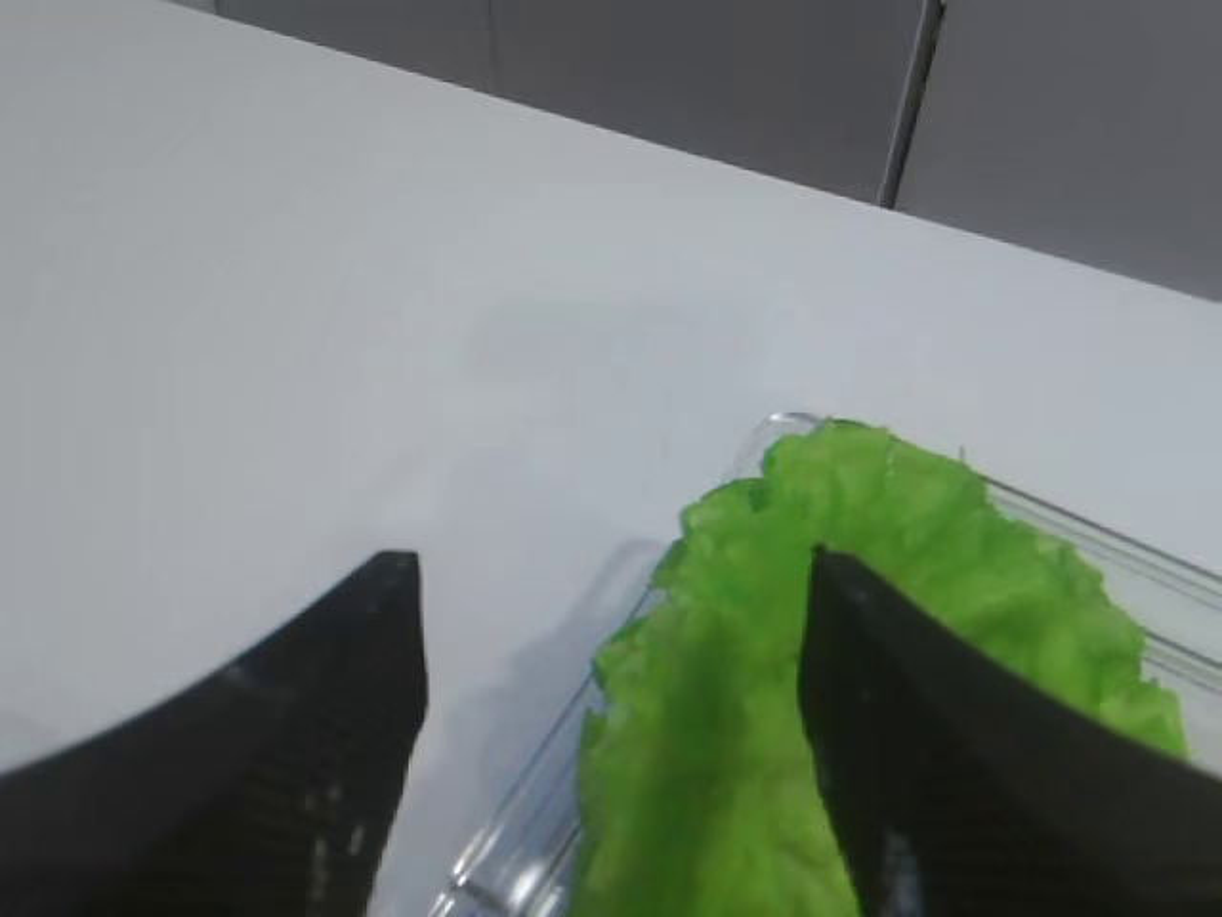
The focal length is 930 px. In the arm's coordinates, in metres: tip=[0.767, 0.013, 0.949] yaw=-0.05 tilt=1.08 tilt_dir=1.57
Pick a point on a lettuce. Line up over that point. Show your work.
Lettuce: at (701, 810)
Going straight down, the gripper lands at: (620, 669)
Offset right in the image ≈ 0.011 m
Offset up in the image ≈ -0.012 m
Image right, in the arm's axes = (cos(yaw), sin(yaw)) = (cos(-0.05), sin(-0.05)) = (0.999, -0.050)
Image up, in the arm's axes = (-sin(yaw), cos(yaw)) = (0.050, 0.999)
Move = offset right × image right + offset up × image up = 0.011 × (0.999, -0.050) + (-0.012) × (0.050, 0.999) = (0.010, -0.013) m
Target = tip + move = (0.767, 0.013) + (0.010, -0.013) = (0.777, 0.000) m
Length of the move = √(0.010² + (-0.013)²) = 0.016 m
Lined up before the move (within 0.02 m)? 0.016 < 0.02, so yes
